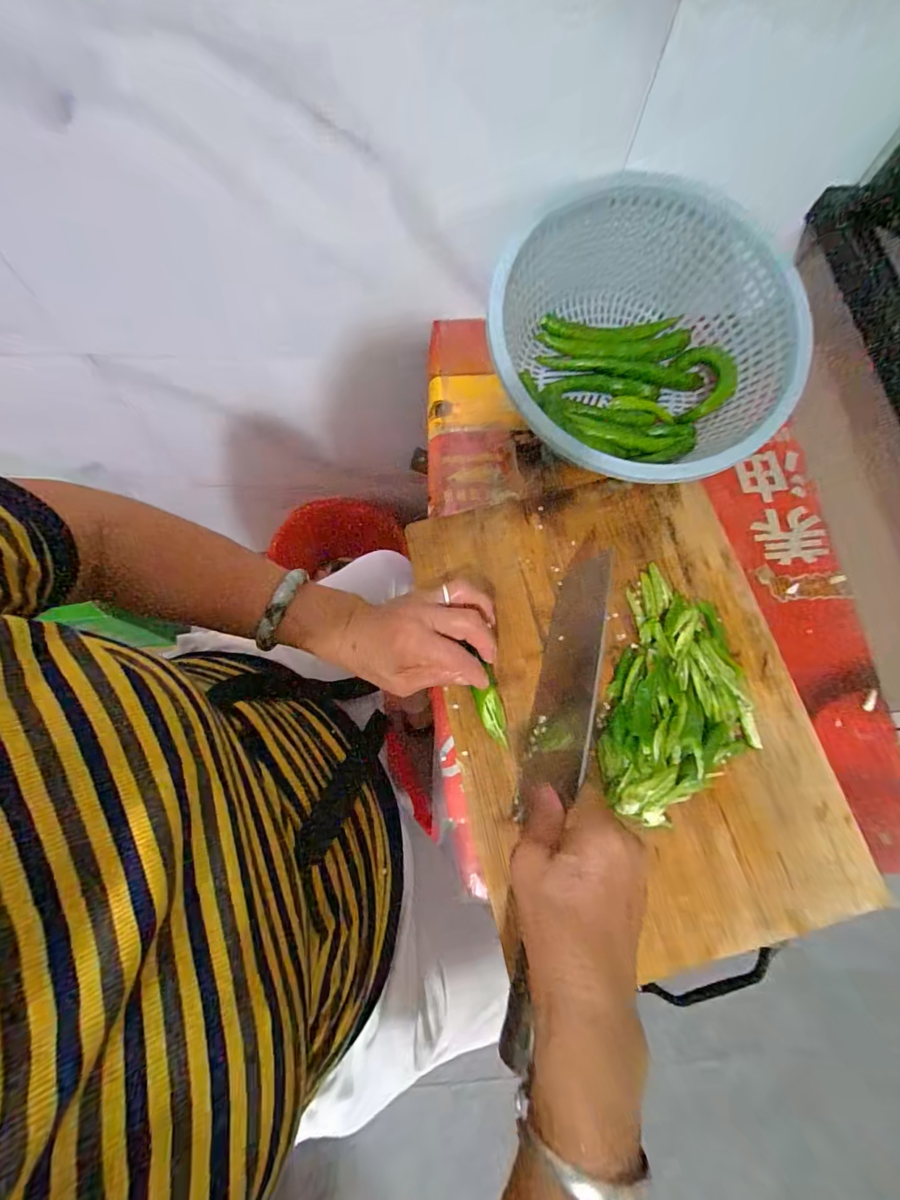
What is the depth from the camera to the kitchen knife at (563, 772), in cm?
35.9
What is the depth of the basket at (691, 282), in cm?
42.6
